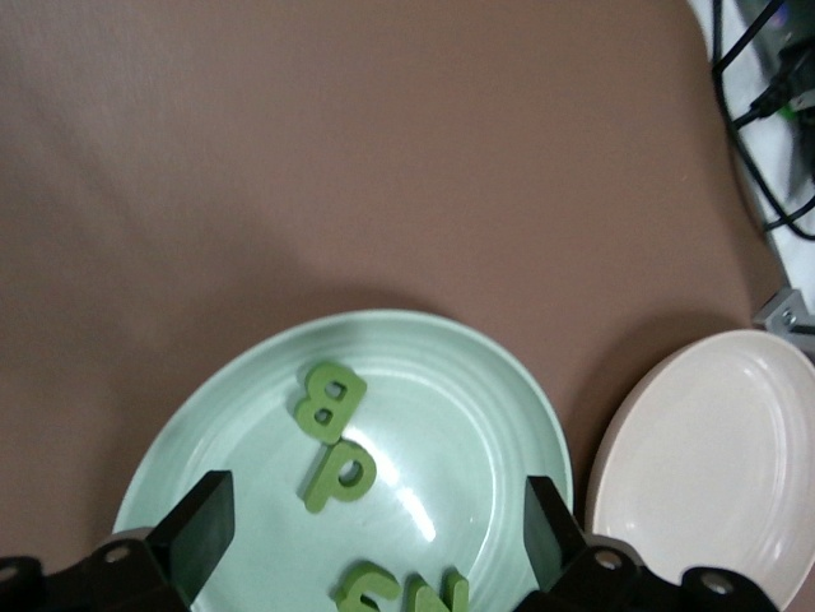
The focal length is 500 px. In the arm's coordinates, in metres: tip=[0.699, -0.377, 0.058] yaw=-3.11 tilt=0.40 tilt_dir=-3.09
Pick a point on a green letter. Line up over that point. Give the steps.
Green letter: pixel (329, 483)
Spot straight below the gripper: (341, 449)
Error right in the image ≈ -0.006 m
Error up in the image ≈ -0.013 m
Image right, in the arm's axes = (cos(yaw), sin(yaw)) = (cos(-3.11), sin(-3.11)) = (-1.000, -0.032)
Image up, in the arm's axes = (-sin(yaw), cos(yaw)) = (0.032, -1.000)
Move = error right × image right + error up × image up = -0.006 × (-1.000, -0.032) + (-0.013) × (0.032, -1.000) = (0.006, 0.013) m
Goal = tip + move = (0.699, -0.377) + (0.006, 0.013) = (0.705, -0.364) m
Distance to move = √(0.006² + 0.013²) = 0.014 m
Lined up to begin with (within 0.02 m)? 0.014 < 0.02, so yes
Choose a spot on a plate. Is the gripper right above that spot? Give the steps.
Plate: pixel (453, 423)
Spot straight below the gripper: (341, 449)
Error right in the image ≈ 0.056 m
Error up in the image ≈ 0.002 m
Image right, in the arm's axes = (cos(yaw), sin(yaw)) = (cos(-3.11), sin(-3.11)) = (-1.000, -0.032)
Image up, in the arm's axes = (-sin(yaw), cos(yaw)) = (0.032, -1.000)
Move = error right × image right + error up × image up = 0.056 × (-1.000, -0.032) + 0.002 × (0.032, -1.000) = (-0.056, -0.004) m
Goal = tip + move = (0.699, -0.377) + (-0.056, -0.004) = (0.643, -0.381) m
Distance to move = √((-0.056)² + (-0.004)²) = 0.056 m
Lined up (within 0.02 m)? 0.056 ≥ 0.02, so no
